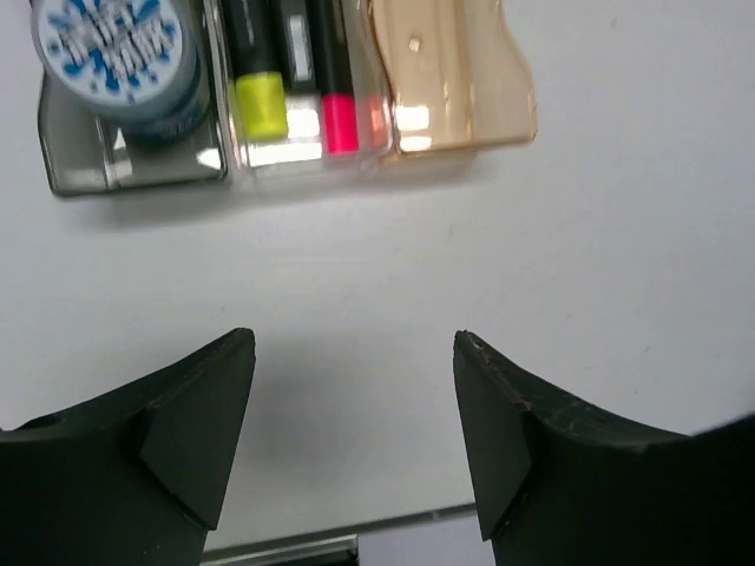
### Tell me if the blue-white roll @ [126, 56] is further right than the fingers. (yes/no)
no

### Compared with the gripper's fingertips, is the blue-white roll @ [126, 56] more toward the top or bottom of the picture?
top

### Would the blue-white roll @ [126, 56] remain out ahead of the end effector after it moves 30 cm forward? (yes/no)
no

